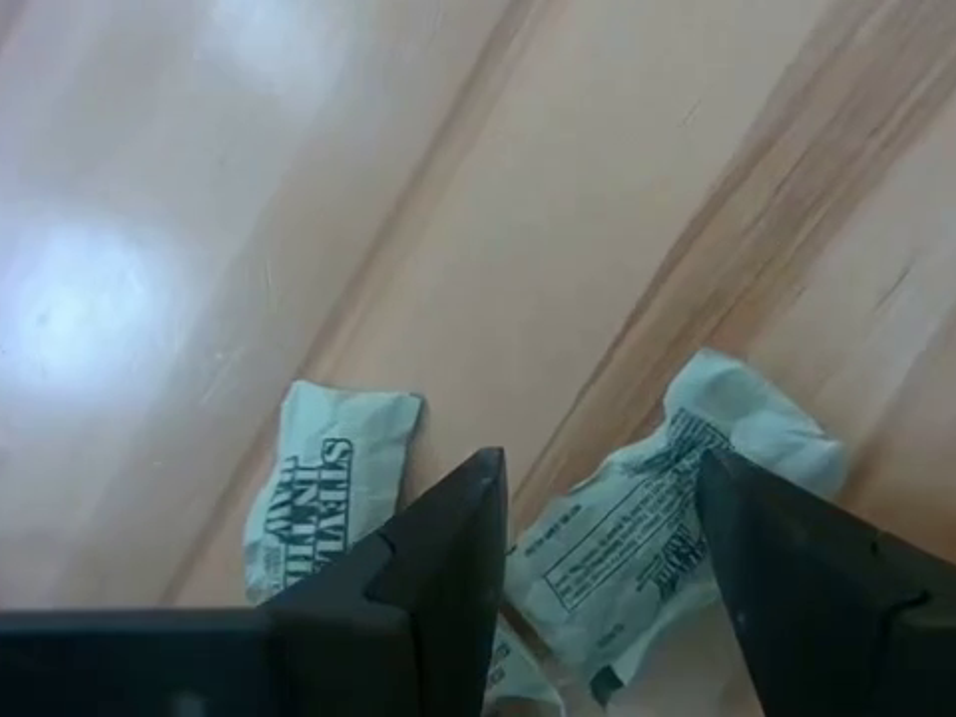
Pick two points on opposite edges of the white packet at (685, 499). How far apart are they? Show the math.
Real span ≈ 5.8 cm
Edge pixels: (543, 636), (789, 401)
Span in the image = sqrt((789 - 543)^2 + (636 - 401)^2) = 340 px
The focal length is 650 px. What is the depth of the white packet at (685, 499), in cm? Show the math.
Depth = focal length * real span / span in the image = 650 * 5.8 / 340 = 11.1 cm
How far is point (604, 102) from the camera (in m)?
0.119
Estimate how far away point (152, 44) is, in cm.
15.9
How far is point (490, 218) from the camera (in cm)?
12.6
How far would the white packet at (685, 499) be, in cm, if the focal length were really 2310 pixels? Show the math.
Depth = focal length * real span / span in the image = 2310 * 5.8 / 340 = 39.4 cm
